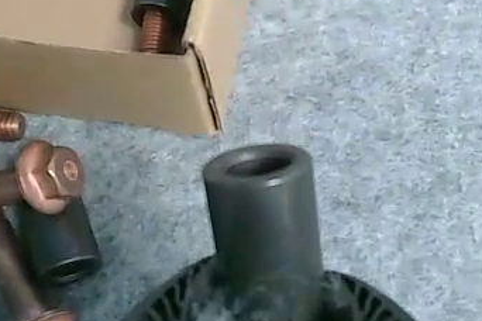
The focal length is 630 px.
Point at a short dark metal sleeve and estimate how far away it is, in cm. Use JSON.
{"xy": [261, 190], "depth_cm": 10.2}
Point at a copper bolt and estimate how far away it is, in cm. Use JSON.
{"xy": [45, 179], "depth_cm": 16.7}
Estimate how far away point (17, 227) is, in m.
0.191
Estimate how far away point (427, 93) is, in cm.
21.6
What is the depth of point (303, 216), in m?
0.106
